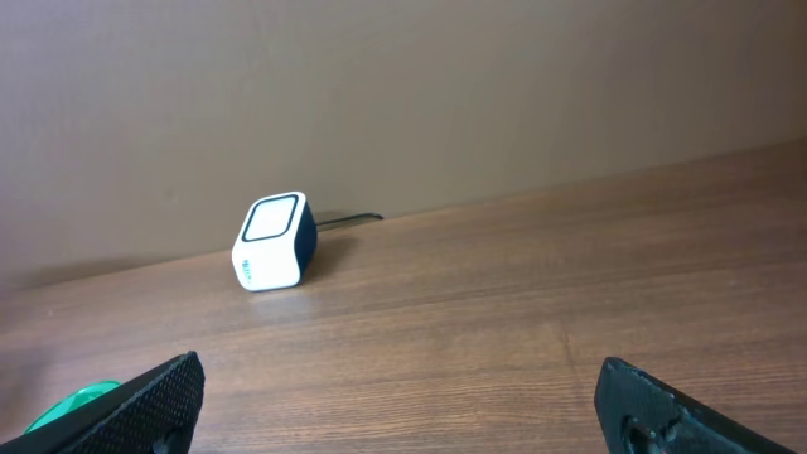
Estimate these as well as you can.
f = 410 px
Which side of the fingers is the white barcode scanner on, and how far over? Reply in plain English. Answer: With respect to the gripper tips, the lateral displacement of the white barcode scanner is 15.9 cm to the left.
